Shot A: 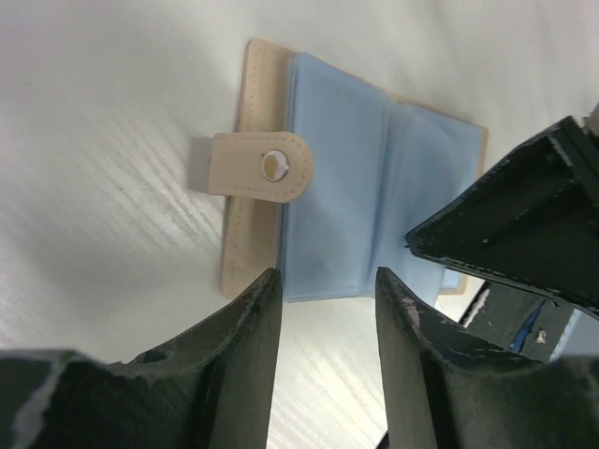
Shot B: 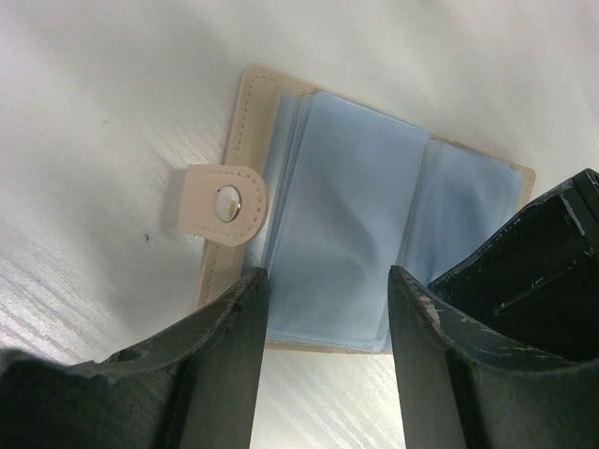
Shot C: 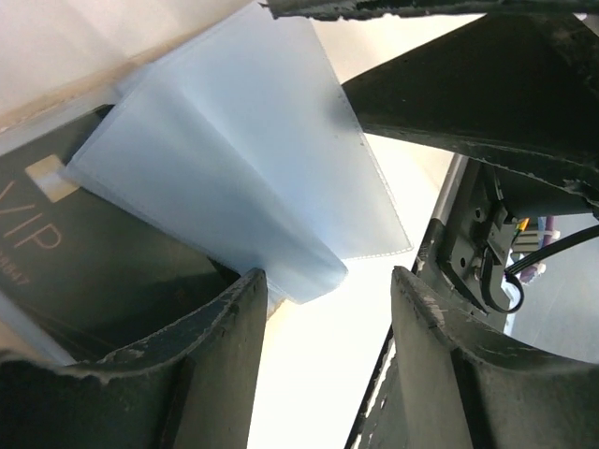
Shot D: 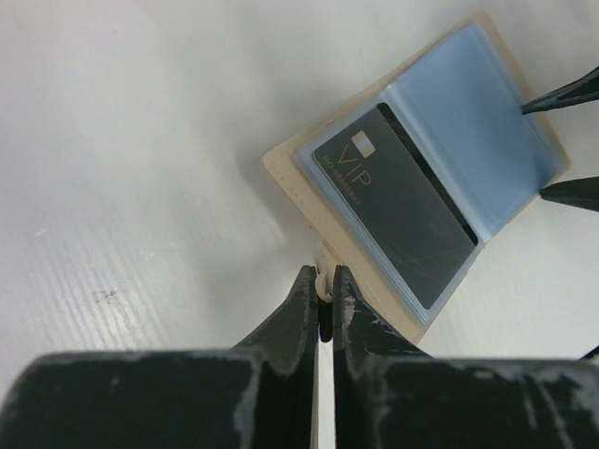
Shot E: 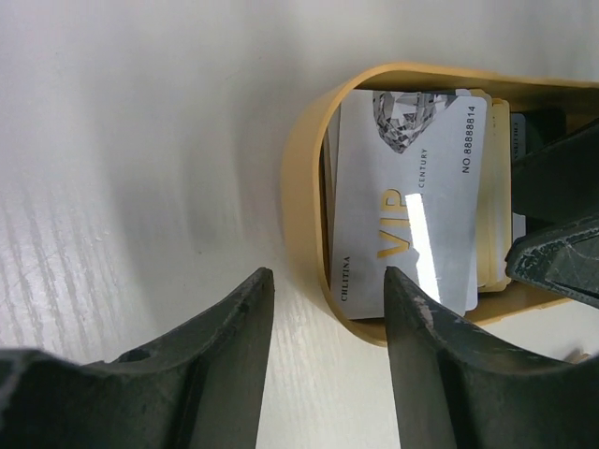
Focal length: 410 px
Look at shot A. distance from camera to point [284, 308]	178 mm
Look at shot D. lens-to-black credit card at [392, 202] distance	180 mm
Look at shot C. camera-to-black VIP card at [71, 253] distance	120 mm
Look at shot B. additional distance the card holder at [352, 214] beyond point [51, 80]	41 mm
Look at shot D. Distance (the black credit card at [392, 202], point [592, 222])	147 mm
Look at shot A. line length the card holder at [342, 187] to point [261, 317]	95 mm
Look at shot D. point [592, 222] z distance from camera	232 mm
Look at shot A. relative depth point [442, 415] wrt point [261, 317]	-44 mm
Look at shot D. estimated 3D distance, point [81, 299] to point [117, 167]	55 mm
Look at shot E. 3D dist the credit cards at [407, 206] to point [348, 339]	72 mm
